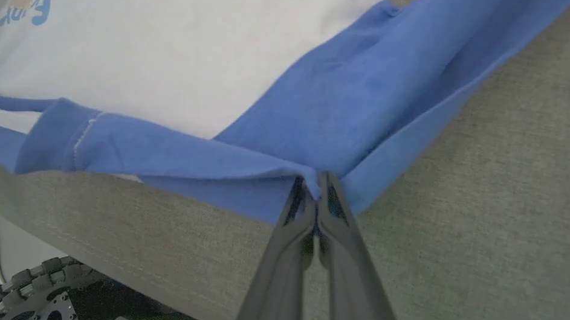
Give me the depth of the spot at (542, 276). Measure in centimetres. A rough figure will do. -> 11 cm
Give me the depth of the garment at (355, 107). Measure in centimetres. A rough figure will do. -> 13 cm
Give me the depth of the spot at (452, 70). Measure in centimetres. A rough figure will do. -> 12 cm
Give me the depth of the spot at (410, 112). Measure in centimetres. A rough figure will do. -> 12 cm
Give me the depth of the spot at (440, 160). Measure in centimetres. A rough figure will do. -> 13 cm
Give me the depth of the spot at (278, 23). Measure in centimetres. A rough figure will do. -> 16 cm
